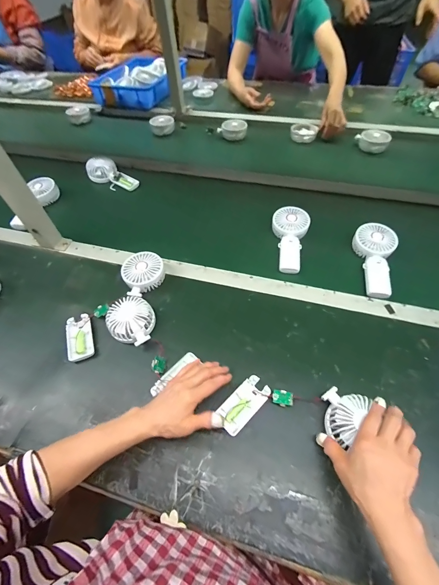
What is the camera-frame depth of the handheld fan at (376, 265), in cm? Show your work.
Edge pixels: (377, 223), (367, 296)
Real size across the view ≈ 16.8 cm
Size in pixels = √((377 − 367)² + (296 − 223)²) = 74 px
Focal length ≈ 280 px
Distance from the camera = focal length × real size ÷ size in pixels = 280 × 16.8 ÷ 74 = 63.6 cm
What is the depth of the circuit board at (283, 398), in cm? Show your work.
Edge pixels: (271, 398), (293, 398)
Real size across the view ≈ 3.6 cm
Size in pixels = 293 − 271 = 22 px
Distance from the camera = focal length × real size ÷ size in pixels = 280 × 3.6 ÷ 22 = 45.8 cm
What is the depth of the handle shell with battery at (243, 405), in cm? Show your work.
Edge pixels: (266, 385), (224, 430)
Real size across the view ≈ 9.9 cm
Size in pixels = √((266 − 224)² + (430 − 385)²) = 62 px
Distance from the camera = focal length × real size ÷ size in pixels = 280 × 9.9 ÷ 62 = 44.7 cm
